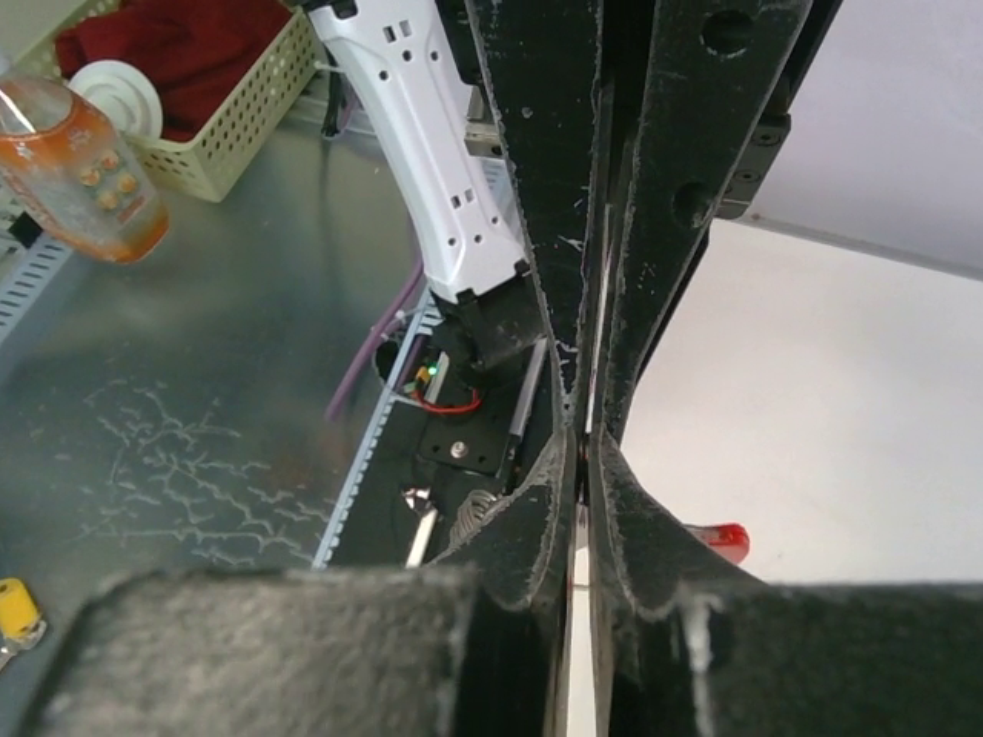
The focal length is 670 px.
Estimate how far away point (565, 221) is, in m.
0.13
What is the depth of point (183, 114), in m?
0.68
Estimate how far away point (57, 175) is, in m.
0.52
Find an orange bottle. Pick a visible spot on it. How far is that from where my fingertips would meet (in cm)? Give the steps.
Where the fingertips would meet: at (582, 444), depth ≈ 14.9 cm
Orange bottle: at (62, 148), depth ≈ 51.2 cm
Forward = object depth − fingertip depth = 51.2 − 14.9 = 36.3 cm
Right of the fingertips ≈ -41.0 cm
Down from the fingertips ≈ -18.9 cm
Total distance = √(forward² + right² + down²) = √(36.3² + (-41.0)² + (-18.9)²) = 57.9 cm
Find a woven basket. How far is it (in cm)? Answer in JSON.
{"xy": [241, 115], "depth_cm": 65.6}
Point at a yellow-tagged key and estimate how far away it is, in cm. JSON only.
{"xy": [9, 614], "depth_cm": 47.2}
